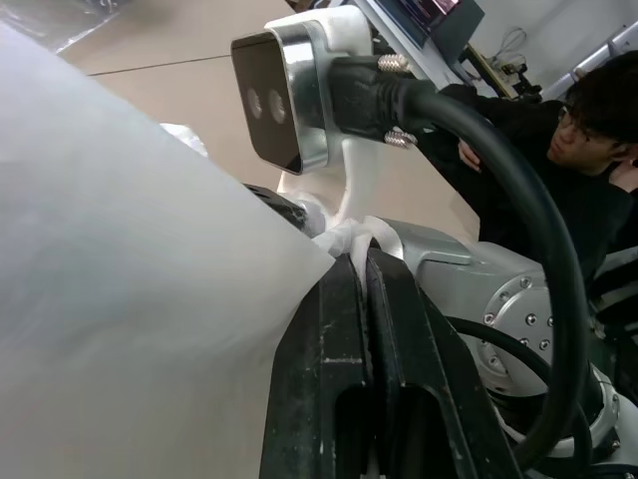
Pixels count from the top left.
**From this vantage point, how far off is pixel (479,331)? Report lengths in cm.**
15.0 centimetres.

**Give me the range from the camera to pixel (385,115). Report lengths in cm.**
8.9 centimetres.

**Which sits in front relative to the camera, pixel (503,176) or pixel (56,35)?**
Pixel (503,176).

